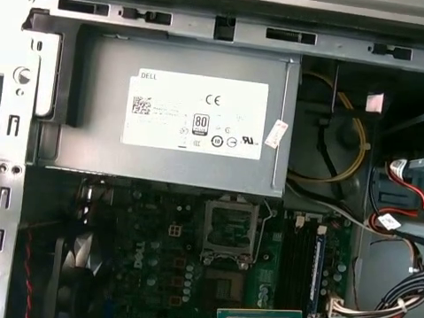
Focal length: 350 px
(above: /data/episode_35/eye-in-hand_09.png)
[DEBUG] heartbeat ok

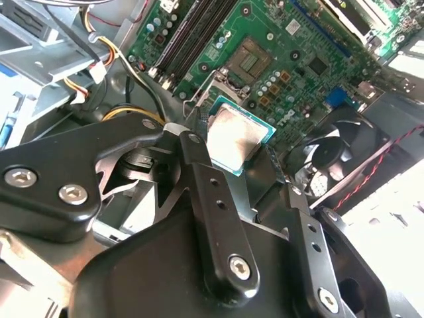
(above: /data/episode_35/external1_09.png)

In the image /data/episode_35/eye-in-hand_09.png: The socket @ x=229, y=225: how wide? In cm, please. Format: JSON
{"result_cm": 5.0}
